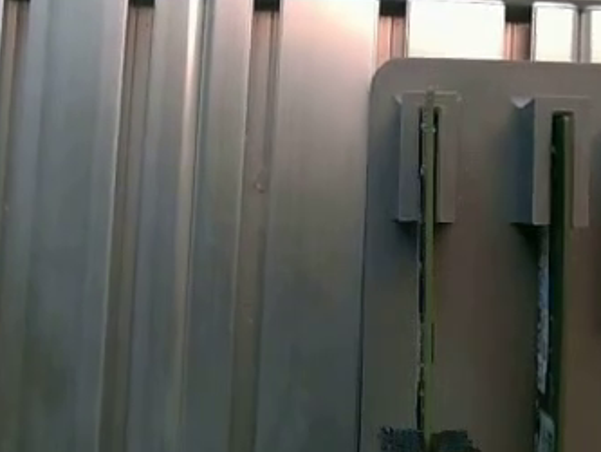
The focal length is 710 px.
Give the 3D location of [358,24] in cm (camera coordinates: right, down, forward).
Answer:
(1.8, -6.3, 22.0)

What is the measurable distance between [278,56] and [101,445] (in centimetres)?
13.2

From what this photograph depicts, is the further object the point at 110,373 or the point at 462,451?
the point at 110,373

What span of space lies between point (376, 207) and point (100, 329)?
0.094 metres

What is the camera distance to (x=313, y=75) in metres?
0.222

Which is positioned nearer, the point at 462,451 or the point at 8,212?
the point at 462,451

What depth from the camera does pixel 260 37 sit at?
22.7 centimetres

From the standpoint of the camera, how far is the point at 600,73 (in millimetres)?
204

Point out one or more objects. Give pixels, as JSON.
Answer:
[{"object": "ram", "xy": [428, 255]}]

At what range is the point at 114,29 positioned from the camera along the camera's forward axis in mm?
231

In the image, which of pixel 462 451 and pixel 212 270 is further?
pixel 212 270

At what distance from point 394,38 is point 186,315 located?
10.8 centimetres

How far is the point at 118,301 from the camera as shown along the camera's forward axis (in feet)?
0.761

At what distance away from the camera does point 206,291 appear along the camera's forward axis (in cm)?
22.8

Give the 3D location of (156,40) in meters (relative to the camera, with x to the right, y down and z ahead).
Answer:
(-0.046, -0.059, 0.230)

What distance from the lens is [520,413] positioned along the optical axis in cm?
20.6

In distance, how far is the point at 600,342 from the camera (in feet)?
0.664

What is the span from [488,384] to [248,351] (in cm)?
7.3
